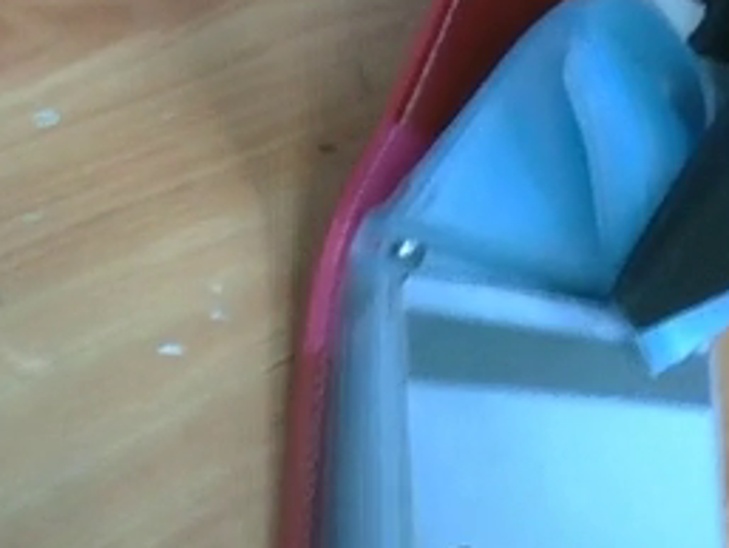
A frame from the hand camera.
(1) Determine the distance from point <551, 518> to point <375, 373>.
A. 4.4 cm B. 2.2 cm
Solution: A.
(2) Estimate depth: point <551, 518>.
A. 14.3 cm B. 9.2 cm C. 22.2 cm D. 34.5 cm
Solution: C.
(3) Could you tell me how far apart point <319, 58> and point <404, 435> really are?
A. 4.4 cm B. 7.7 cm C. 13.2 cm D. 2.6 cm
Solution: B.
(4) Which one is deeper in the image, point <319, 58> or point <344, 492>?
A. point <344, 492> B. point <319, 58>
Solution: B.
